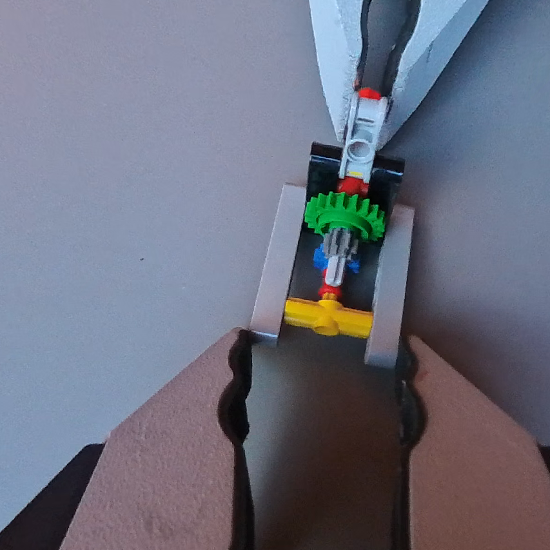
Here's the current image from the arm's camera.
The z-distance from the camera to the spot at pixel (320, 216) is 14.2 cm.
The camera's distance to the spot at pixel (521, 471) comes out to 7.9 cm.
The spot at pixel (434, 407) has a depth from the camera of 9.7 cm.
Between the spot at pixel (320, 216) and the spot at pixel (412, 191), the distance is 4.6 cm.
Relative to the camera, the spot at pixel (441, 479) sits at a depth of 7.8 cm.
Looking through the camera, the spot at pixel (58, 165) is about 18.6 cm away.
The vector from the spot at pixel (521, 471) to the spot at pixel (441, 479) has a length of 1.4 cm.
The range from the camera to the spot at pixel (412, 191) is 17.3 cm.
